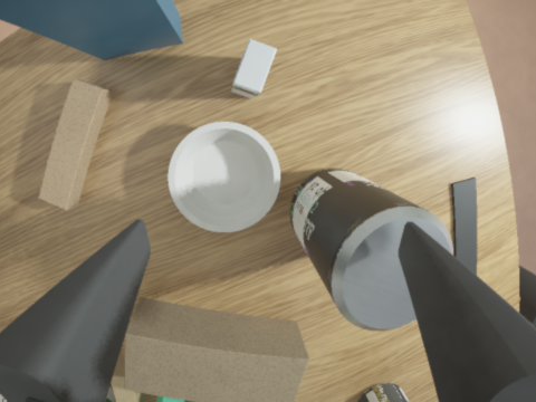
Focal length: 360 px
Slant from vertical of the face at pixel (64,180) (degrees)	90
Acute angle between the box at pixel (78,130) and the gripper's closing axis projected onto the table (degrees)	67
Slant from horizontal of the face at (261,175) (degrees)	65
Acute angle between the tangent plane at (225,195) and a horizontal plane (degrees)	0
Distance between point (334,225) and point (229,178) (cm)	10.8
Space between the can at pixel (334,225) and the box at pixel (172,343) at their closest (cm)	6.8
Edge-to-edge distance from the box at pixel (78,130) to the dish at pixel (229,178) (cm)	6.1
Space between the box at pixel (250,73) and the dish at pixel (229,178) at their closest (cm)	2.0
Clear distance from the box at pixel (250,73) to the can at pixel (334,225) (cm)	7.0
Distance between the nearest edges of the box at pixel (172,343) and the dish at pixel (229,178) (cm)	7.6
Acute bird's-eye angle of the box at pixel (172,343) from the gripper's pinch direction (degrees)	12
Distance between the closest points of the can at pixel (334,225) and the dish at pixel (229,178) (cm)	1.6
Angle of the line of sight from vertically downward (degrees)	15
